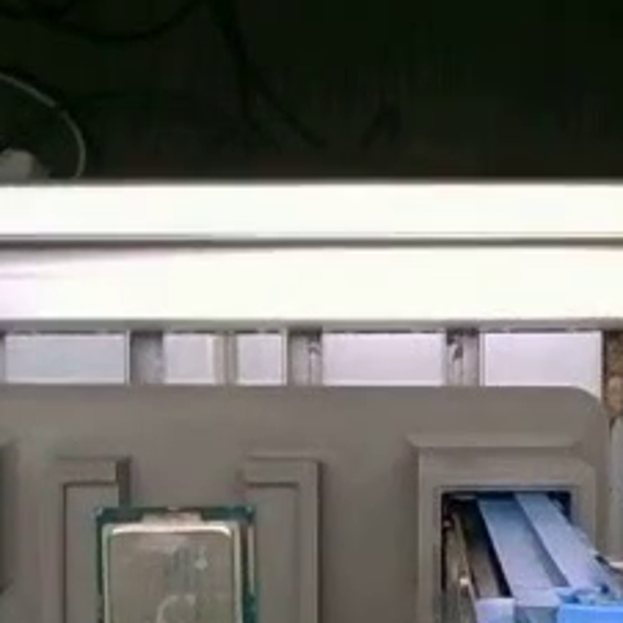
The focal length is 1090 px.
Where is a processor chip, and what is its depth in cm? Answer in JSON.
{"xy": [175, 569], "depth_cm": 25.3}
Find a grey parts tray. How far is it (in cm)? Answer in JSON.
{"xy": [340, 472], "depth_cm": 26.5}
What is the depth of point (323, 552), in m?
0.264
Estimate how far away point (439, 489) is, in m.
0.239
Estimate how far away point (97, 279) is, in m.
0.272
